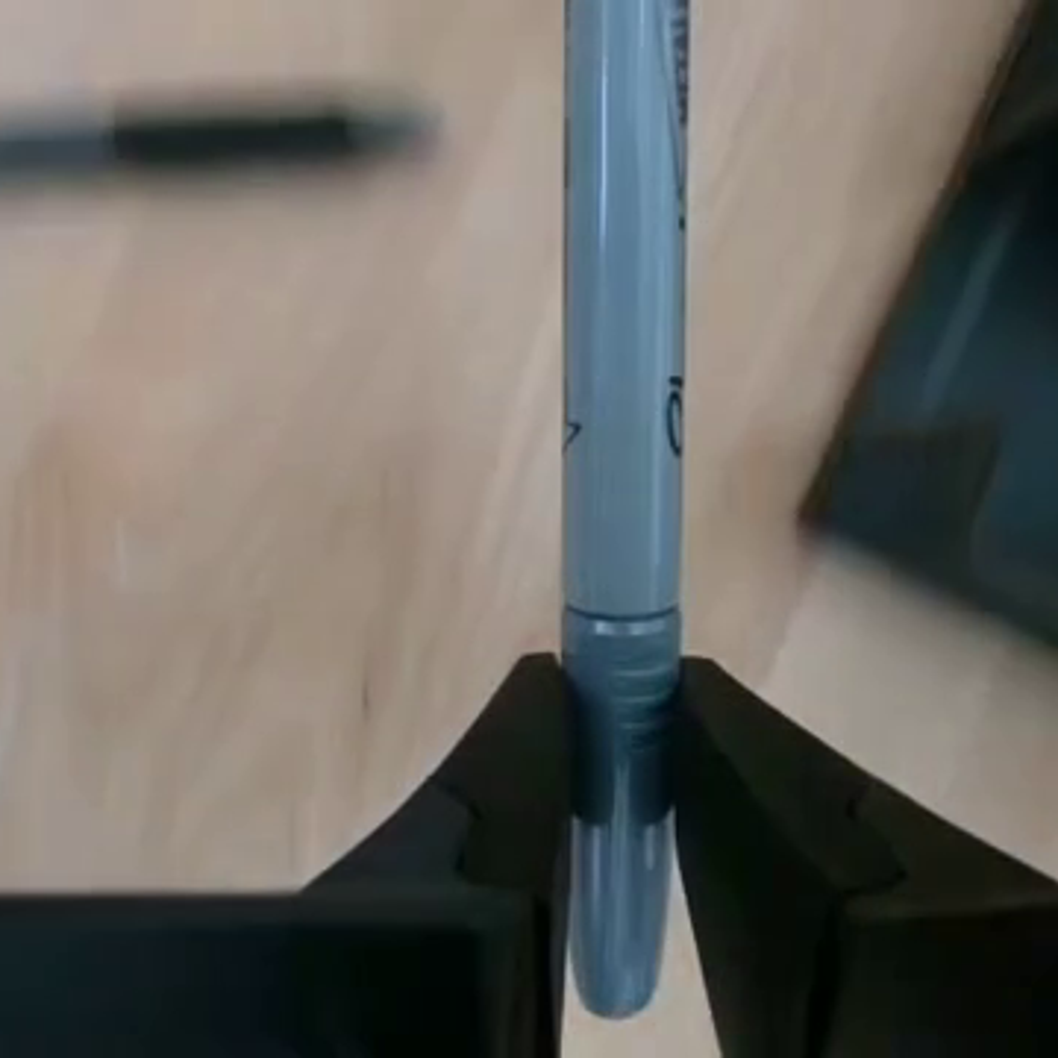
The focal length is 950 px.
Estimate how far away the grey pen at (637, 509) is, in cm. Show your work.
Physical span: about 1.1 cm
Edge pixels: (565, 509), (680, 510)
Apparent span = sqrt((680 - 565)^2 + (510 - 509)^2) = 115 px
Distance from the camera = focal length * physical span / apparent span = 950 * 1.1 / 115 = 9.1 cm
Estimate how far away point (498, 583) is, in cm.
17.7
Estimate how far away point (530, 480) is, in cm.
17.8
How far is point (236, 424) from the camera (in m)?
0.17
